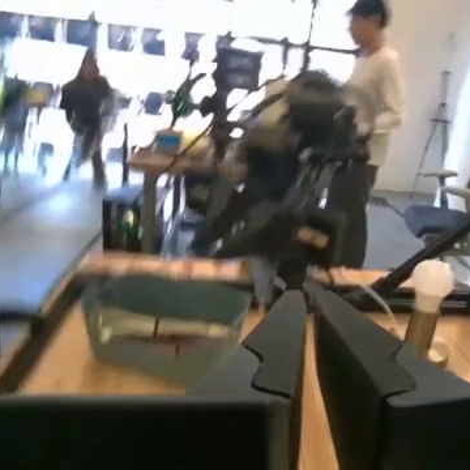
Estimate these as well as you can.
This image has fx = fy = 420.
- the white-tipped plug @ [432, 276] z distance from camera (centimeters): 60
- required jaw opening for the white-tipped plug @ [432, 276] (centimeters): 6
- true distance the white-tipped plug @ [432, 276] to the teal bin @ [200, 302] (centimeters): 34
